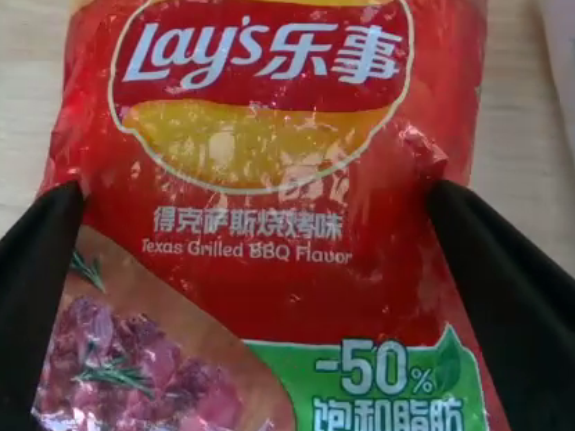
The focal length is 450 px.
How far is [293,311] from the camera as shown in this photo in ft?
0.380

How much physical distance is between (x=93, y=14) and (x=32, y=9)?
12.9cm

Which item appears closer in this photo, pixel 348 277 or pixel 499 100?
pixel 348 277

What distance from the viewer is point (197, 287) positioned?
0.115m

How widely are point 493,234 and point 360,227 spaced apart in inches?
1.13

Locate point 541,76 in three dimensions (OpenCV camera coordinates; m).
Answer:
(0.109, -0.060, 0.213)

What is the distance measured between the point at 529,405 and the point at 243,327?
62mm

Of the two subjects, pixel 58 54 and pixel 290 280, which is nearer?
pixel 290 280

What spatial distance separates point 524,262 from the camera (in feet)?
0.335

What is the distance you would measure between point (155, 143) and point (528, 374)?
0.313 feet

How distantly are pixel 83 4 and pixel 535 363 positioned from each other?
146 mm

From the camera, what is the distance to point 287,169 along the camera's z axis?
4.51 inches

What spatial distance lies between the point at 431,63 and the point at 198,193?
0.069 metres

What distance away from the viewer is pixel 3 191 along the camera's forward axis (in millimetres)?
198

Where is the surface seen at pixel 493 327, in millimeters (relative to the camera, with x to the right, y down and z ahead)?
(43, 24, 102)

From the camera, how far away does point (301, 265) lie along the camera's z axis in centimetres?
11.5

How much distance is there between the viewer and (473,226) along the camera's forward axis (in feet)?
0.361

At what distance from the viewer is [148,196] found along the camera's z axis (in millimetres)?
113

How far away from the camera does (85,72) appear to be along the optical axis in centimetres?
12.3

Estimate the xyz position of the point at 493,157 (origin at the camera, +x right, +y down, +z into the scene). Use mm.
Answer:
(88, -25, 207)

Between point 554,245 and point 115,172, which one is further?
point 554,245
